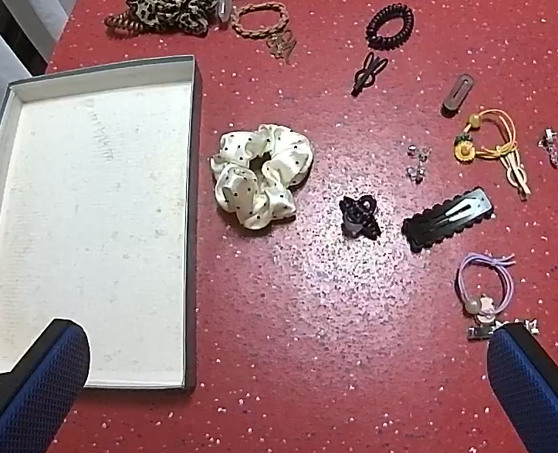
d(the surface at 265,326, the surface at 348,113) - 204 millimetres
the surface at 521,147 range from camera - 402 millimetres
distance from camera to the surface at 375,379 - 349 millimetres
the surface at 416,375 depth value - 347 millimetres
the surface at 529,80 → the surface at 416,375 length - 315 millimetres
measured distance the surface at 373,201 to the surface at 521,147 - 162 millimetres
